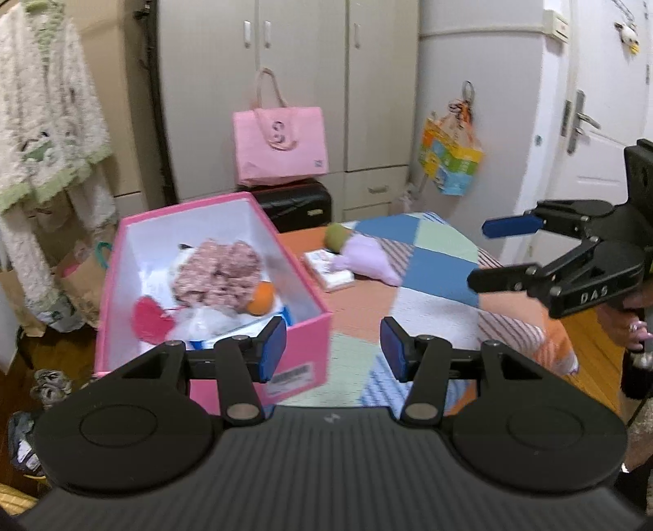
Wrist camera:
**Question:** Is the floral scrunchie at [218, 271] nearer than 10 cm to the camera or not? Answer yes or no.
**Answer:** No.

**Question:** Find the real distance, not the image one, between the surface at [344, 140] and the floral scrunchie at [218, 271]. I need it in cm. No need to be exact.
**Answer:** 101 cm.

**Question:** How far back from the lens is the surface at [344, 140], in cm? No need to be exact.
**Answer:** 121 cm.

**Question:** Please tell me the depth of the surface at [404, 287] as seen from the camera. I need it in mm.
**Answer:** 445 mm.

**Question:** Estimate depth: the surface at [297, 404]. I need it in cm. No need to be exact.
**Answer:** 28 cm.

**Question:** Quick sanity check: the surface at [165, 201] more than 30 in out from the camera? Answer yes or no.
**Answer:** Yes.

